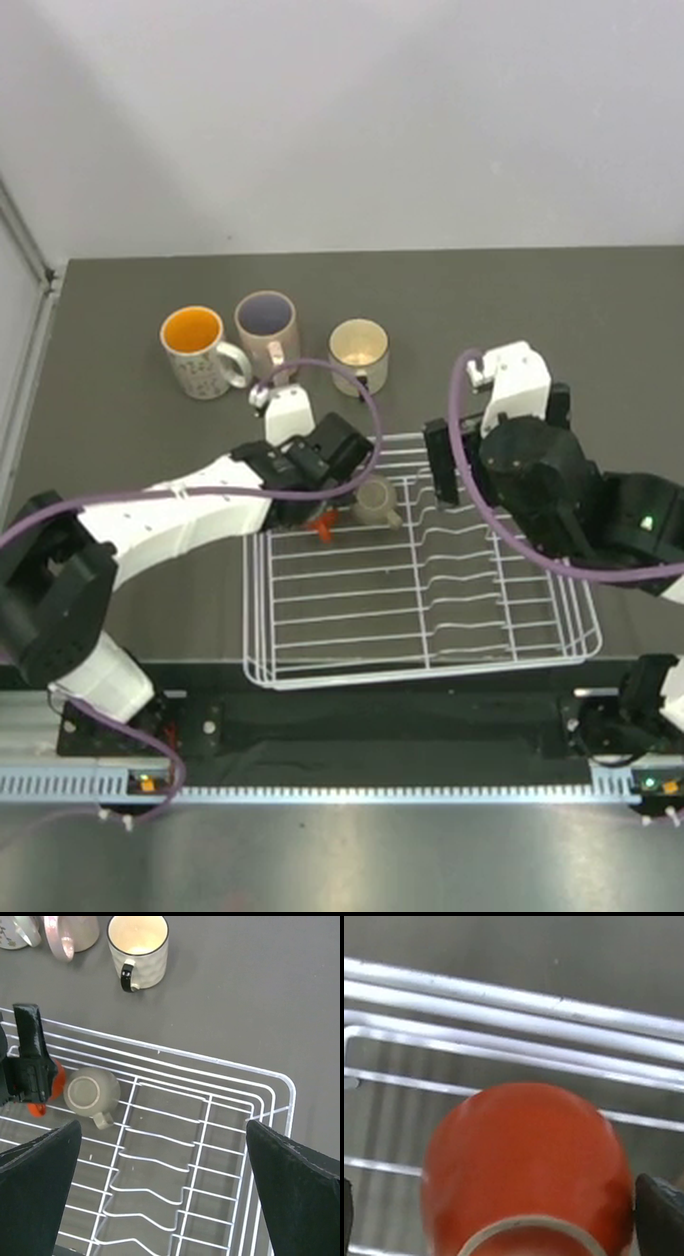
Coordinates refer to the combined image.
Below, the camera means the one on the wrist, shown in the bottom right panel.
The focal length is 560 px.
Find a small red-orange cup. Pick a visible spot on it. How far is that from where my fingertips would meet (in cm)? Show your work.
Where the fingertips would meet: pixel (490, 1190), depth ≈ 14.9 cm
Small red-orange cup: pixel (530, 1203), depth ≈ 12.6 cm
Forward = object depth - fingertip depth = 12.6 - 14.9 = -2.3 cm
Right of the fingertips ≈ 0.9 cm
Down from the fingertips ≈ 0.0 cm
Straight-line distance = √(forward² + right² + down²) = √((-2.3)² + 0.9² + 0.0²) = 2.5 cm
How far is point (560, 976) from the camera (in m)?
0.194
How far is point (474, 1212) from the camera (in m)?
0.129
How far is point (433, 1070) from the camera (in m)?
0.198
